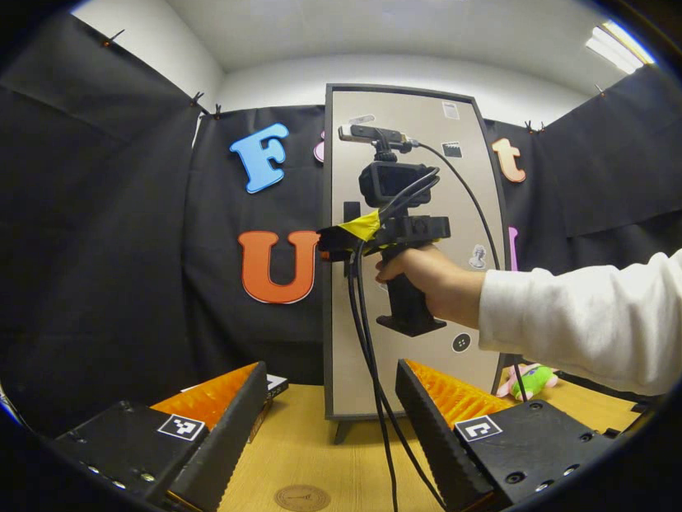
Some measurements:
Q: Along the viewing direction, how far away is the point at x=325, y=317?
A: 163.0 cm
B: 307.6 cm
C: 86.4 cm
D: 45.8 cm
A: D
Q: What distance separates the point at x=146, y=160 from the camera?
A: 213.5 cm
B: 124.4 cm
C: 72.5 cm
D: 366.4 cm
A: C
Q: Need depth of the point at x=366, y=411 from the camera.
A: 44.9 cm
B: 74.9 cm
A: A
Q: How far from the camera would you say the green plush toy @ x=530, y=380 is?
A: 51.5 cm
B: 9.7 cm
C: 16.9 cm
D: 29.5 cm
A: A
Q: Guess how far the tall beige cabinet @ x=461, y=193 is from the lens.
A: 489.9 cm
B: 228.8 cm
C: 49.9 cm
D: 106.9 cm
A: C
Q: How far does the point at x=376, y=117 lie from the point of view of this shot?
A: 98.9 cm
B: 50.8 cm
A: B
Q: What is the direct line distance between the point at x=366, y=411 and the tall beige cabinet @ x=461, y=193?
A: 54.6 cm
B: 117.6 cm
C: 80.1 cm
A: A
